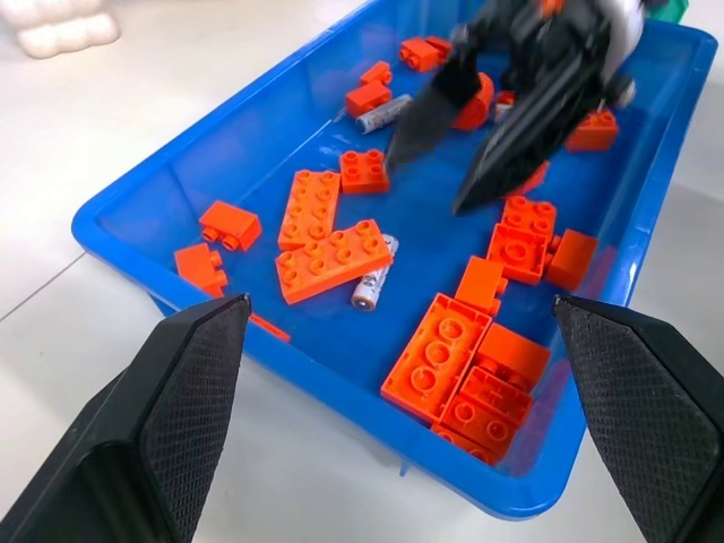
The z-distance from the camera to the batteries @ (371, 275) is 0.234 metres.
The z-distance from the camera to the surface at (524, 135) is 0.170 metres.
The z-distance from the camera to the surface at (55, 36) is 0.396 metres.
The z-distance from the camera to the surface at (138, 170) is 0.218 metres.
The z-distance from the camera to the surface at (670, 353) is 0.068 metres.
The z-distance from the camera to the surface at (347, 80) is 0.329 metres.
